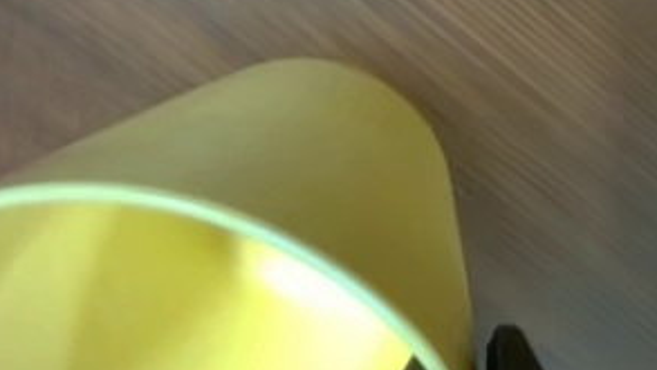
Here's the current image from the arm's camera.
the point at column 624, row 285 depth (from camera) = 19.3 centimetres.
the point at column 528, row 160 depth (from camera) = 18.3 centimetres.
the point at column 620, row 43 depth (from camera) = 16.7 centimetres.
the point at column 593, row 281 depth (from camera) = 19.4 centimetres.
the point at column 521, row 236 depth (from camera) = 19.2 centimetres.
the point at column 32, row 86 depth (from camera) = 20.0 centimetres.
